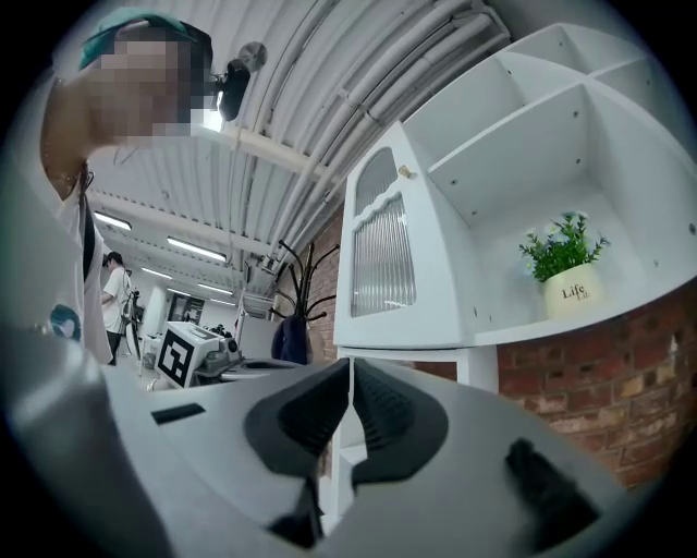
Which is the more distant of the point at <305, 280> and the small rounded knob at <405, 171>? the point at <305, 280>
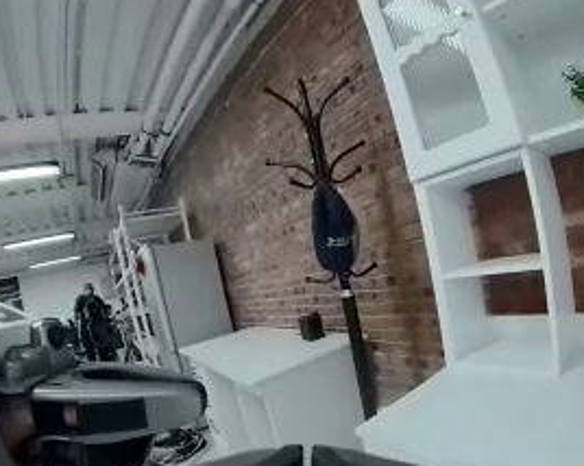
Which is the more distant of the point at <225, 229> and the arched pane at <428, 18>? the point at <225, 229>
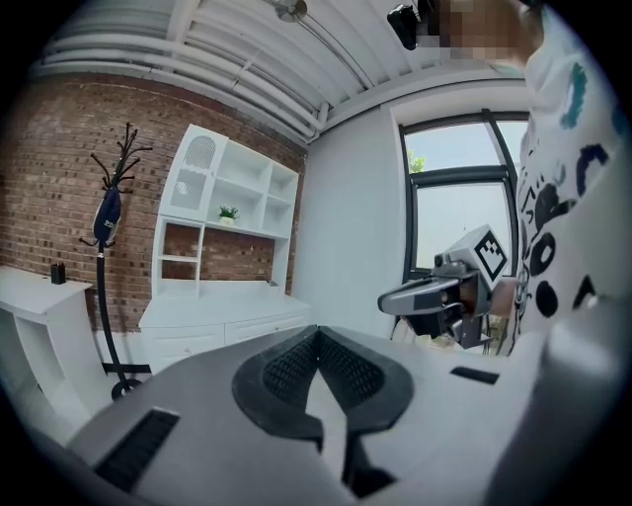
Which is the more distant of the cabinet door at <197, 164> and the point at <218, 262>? the point at <218, 262>
